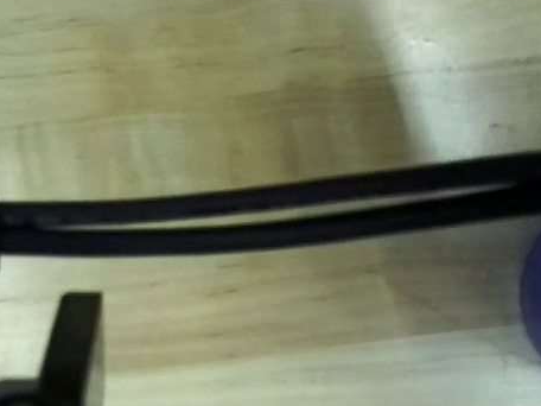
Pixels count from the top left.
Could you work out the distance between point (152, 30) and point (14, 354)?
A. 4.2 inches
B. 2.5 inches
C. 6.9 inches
A

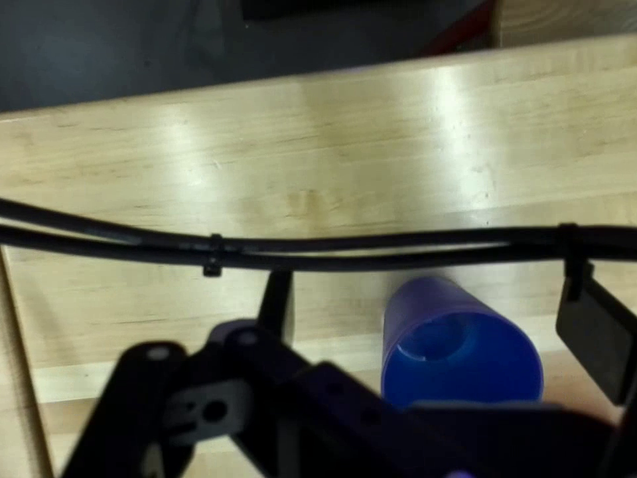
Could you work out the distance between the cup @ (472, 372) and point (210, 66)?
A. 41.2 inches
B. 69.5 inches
A

